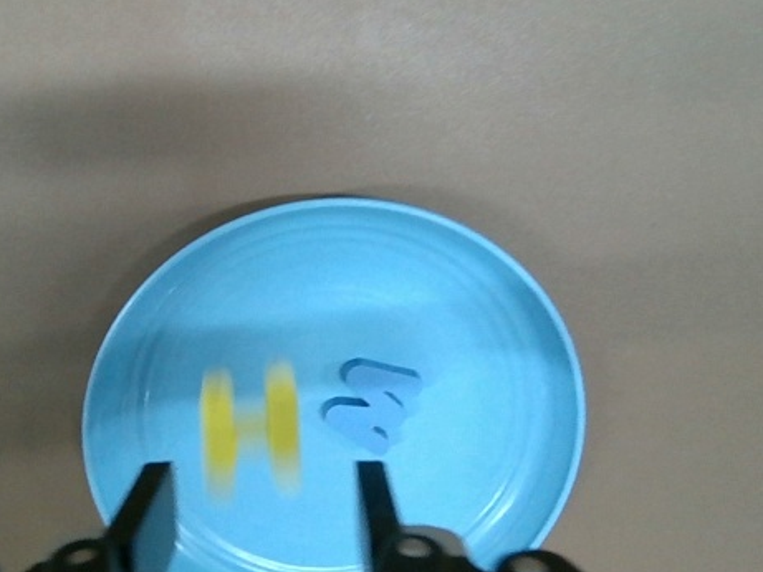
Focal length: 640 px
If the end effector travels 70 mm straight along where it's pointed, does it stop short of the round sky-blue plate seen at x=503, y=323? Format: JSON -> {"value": true}
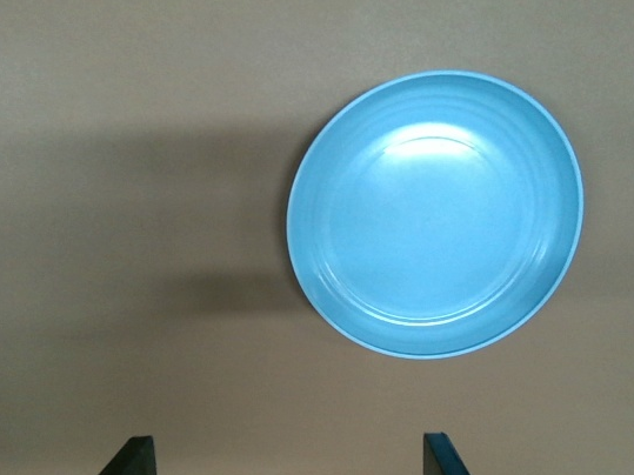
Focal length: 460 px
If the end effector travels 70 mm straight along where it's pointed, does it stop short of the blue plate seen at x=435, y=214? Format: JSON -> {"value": true}
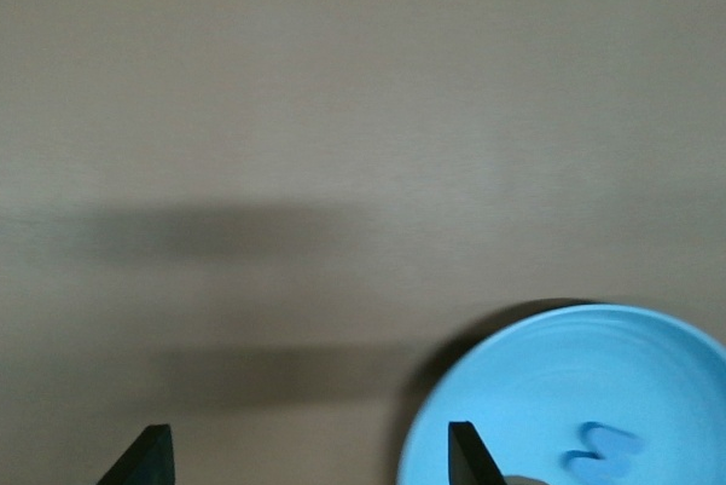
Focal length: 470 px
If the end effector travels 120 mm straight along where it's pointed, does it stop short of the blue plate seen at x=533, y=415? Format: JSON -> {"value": false}
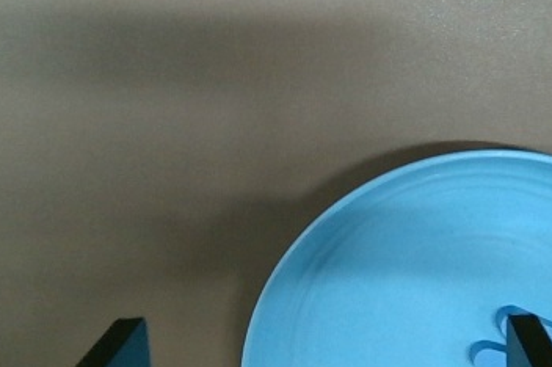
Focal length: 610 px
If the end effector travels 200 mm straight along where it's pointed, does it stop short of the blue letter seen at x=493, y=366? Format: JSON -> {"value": false}
